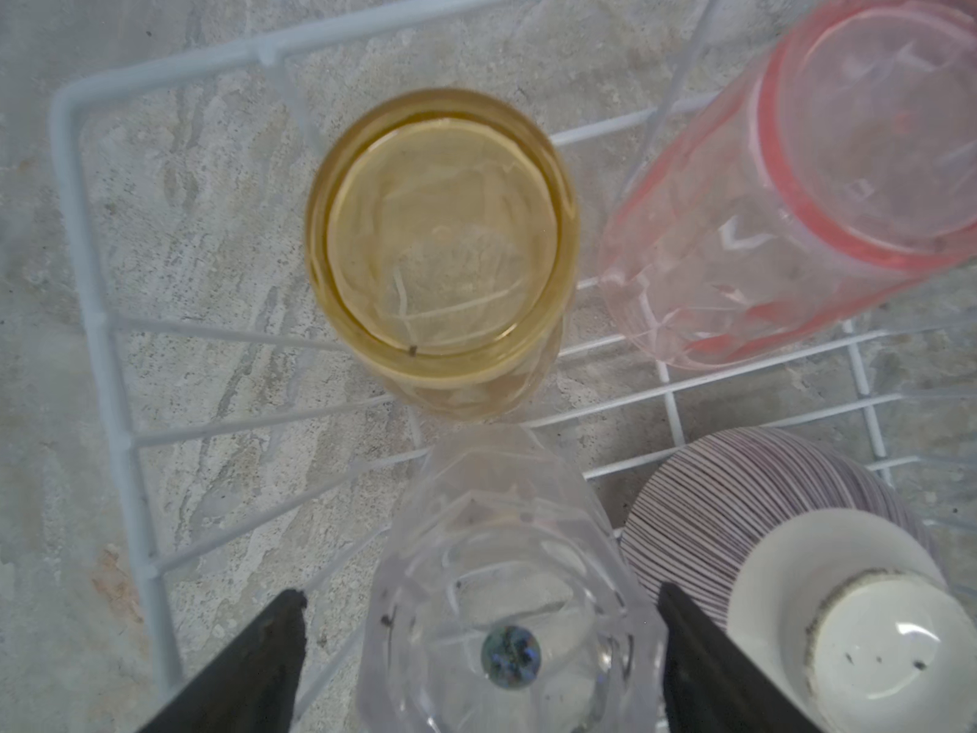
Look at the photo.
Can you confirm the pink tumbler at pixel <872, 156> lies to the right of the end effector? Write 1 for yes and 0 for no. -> 1
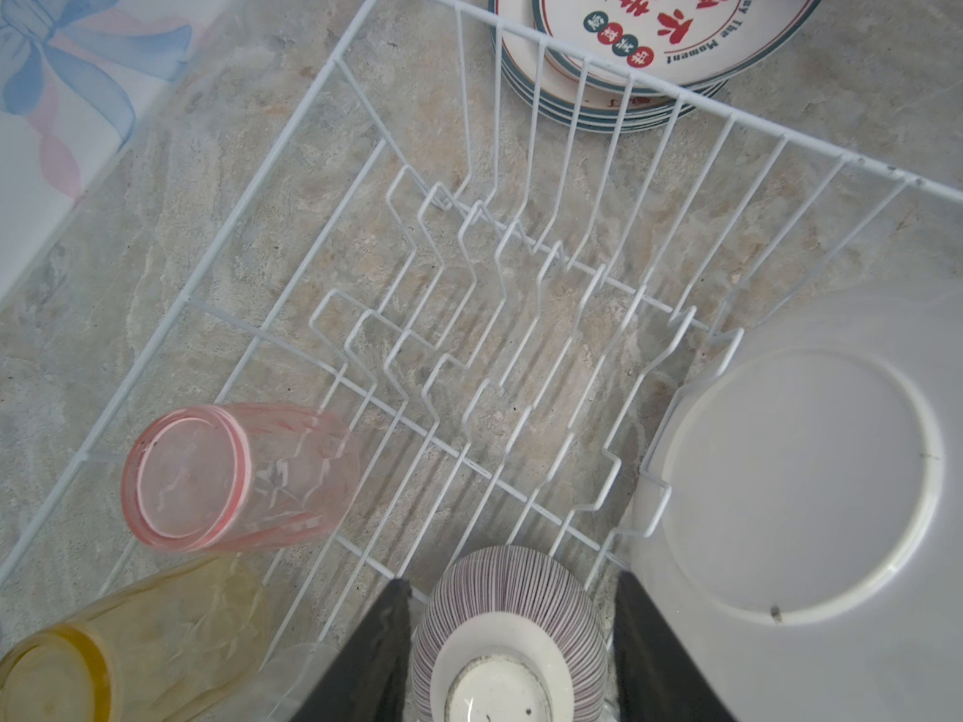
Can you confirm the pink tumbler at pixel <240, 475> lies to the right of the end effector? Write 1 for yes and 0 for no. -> 0
